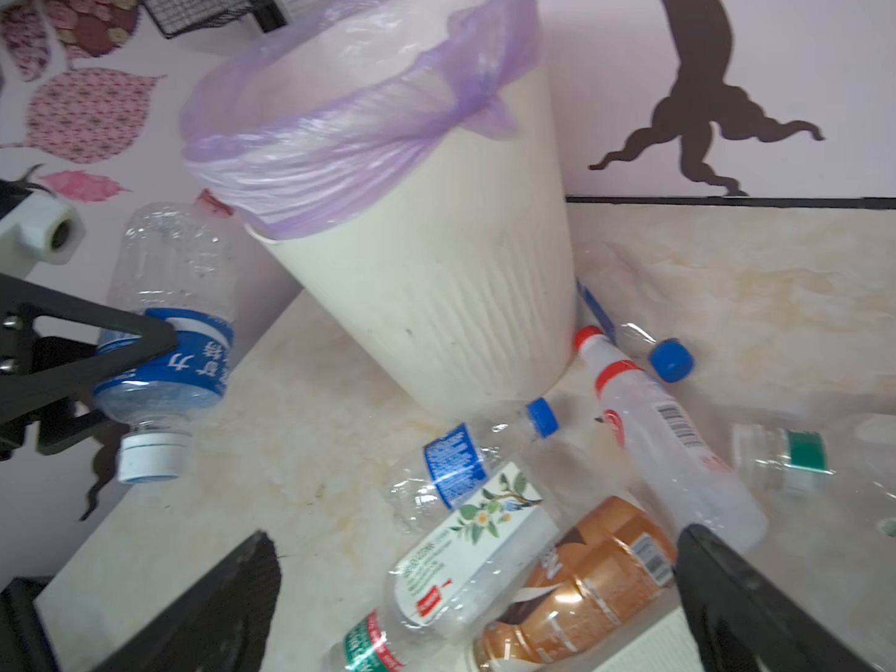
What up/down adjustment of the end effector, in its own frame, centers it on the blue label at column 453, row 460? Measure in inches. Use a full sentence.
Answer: The up/down move of the end effector in its own frame that lines it up with the blue label at column 453, row 460 is 6.4 inches down.
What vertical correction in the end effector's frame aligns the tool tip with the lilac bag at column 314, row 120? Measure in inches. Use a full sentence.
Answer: The gripper's vertical error to the lilac bag at column 314, row 120, expressed in its own frame, is 3.0 inches up.
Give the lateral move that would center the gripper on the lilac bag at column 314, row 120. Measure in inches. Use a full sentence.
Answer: Measured sideways from the fingers, the position of the lilac bag at column 314, row 120 is 2.8 inches to the left.
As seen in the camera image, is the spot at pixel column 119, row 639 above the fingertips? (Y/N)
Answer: N.
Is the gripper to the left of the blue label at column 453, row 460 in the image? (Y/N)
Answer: N
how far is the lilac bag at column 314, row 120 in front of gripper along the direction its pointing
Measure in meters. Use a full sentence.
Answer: Along the gripper's pointing direction, the lilac bag at column 314, row 120 lies ahead of the fingertips by 0.150 meters.
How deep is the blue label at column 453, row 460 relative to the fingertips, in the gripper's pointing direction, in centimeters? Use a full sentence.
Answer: Only counting the approach direction, the blue label at column 453, row 460 is forward of the fingertip plane by 19.0 centimeters.
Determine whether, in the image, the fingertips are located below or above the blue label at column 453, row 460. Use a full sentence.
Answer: In the image, the fingertips are below the blue label at column 453, row 460.
